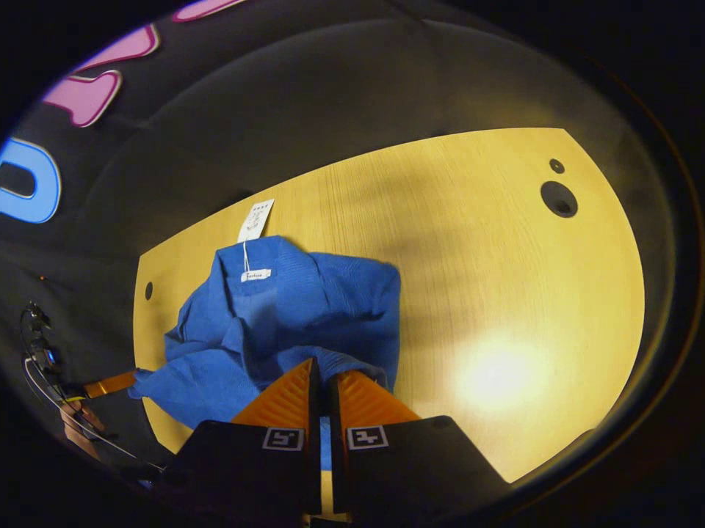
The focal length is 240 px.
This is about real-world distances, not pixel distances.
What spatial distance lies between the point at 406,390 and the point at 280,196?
350mm

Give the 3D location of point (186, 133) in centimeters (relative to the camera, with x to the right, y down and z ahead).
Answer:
(-19.8, -19.3, 19.6)

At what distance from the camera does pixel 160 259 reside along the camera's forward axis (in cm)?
46.7

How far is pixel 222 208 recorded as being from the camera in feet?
1.32

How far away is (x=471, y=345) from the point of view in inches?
7.97

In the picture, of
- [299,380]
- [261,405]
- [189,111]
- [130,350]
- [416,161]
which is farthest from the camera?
[130,350]

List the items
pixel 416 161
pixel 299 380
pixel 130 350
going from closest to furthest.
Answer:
pixel 299 380
pixel 416 161
pixel 130 350

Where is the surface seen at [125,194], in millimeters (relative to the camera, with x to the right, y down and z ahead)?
(-392, -149, 251)

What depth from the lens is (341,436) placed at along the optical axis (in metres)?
0.06

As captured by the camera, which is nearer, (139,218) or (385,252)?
(385,252)

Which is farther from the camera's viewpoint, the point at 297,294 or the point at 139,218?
the point at 139,218

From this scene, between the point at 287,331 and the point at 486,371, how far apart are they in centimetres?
23.1

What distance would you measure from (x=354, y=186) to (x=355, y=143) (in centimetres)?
7.8

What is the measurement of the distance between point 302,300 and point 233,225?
0.749 ft

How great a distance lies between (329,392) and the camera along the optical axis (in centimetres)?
10.4

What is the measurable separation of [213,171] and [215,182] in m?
0.03

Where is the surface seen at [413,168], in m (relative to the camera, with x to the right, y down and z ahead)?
(0.083, -0.141, 0.279)

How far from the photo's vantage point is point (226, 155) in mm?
265

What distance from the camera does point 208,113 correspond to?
180mm

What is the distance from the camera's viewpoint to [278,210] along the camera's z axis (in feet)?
1.12

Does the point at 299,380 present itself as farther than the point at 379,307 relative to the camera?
No

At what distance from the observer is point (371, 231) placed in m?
0.28

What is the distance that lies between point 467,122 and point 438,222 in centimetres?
19.7
